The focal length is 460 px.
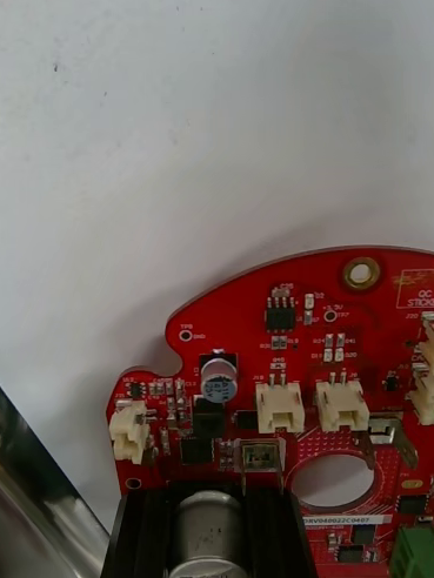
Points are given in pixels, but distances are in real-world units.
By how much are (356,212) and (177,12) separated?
0.052 meters

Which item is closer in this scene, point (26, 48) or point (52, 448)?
point (26, 48)

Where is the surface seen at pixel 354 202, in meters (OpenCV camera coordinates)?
(0.029, -0.018, 0.098)

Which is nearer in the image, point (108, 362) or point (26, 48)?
point (26, 48)

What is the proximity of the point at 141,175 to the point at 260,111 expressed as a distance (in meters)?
0.026

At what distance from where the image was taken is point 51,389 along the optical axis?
0.101m

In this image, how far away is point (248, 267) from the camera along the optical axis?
0.323 ft

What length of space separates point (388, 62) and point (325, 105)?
0.047 feet

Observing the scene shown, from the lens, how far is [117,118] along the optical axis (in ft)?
0.272

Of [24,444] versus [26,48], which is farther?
[24,444]

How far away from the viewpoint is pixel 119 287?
0.312ft

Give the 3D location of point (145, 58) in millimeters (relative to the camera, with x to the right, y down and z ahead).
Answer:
(-13, -40, 80)

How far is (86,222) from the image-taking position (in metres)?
0.089

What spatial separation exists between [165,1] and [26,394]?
0.082 m

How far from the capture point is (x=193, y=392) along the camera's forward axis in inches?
3.71

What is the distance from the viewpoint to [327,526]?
110mm

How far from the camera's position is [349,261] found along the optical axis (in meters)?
0.085

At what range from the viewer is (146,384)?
0.096 meters

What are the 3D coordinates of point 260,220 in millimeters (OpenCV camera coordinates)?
(9, -14, 95)

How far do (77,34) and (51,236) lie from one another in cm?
3.6
